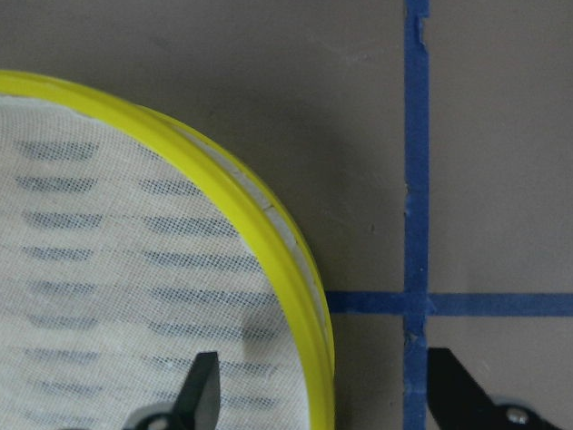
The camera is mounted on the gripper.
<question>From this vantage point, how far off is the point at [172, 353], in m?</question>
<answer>0.165 metres</answer>
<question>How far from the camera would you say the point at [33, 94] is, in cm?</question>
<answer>13.2 centimetres</answer>
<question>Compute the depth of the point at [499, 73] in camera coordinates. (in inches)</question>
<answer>6.6 inches</answer>
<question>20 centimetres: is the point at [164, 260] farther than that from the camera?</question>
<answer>nope</answer>
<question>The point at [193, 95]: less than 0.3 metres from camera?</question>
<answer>yep</answer>
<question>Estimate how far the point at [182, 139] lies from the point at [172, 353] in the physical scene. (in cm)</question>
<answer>8.7 centimetres</answer>
